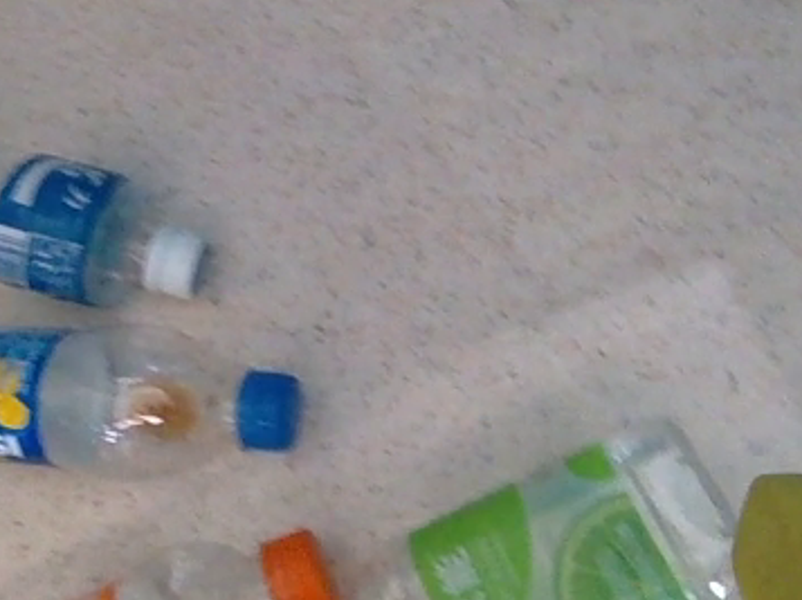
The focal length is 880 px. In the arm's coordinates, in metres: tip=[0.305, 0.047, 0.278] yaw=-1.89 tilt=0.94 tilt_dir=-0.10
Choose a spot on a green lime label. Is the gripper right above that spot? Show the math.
Green lime label: at (472, 556)
Going straight down, the gripper lands at: (488, 581)
Gap right in the image ≈ -0.005 m
Gap up in the image ≈ 0.008 m
Image right, in the arm's axes = (cos(yaw), sin(yaw)) = (cos(-1.89), sin(-1.89)) = (-0.314, -0.949)
Image up, in the arm's axes = (-sin(yaw), cos(yaw)) = (0.949, -0.314)
Move = gap right × image right + gap up × image up = -0.005 × (-0.314, -0.949) + 0.008 × (0.949, -0.314) = (0.009, 0.002) m
New position = tip + move = (0.305, 0.047) + (0.009, 0.002) = (0.314, 0.049) m
Length of the move = √(0.009² + 0.002²) = 0.009 m
Lined up (within 0.02 m)? 0.009 < 0.02, so yes
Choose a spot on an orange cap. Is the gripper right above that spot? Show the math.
Orange cap: at (293, 562)
Going straight down, the gripper lands at: (488, 581)
Gap right in the image ≈ -0.069 m
Gap up in the image ≈ 0.008 m
Image right, in the arm's axes = (cos(yaw), sin(yaw)) = (cos(-1.89), sin(-1.89)) = (-0.314, -0.949)
Image up, in the arm's axes = (-sin(yaw), cos(yaw)) = (0.949, -0.314)
Move = gap right × image right + gap up × image up = -0.069 × (-0.314, -0.949) + 0.008 × (0.949, -0.314) = (0.029, 0.063) m
New position = tip + move = (0.305, 0.047) + (0.029, 0.063) = (0.334, 0.110) m
Length of the move = √(0.029² + 0.063²) = 0.069 m
Lined up (within 0.02 m)? 0.069 ≥ 0.02, so no
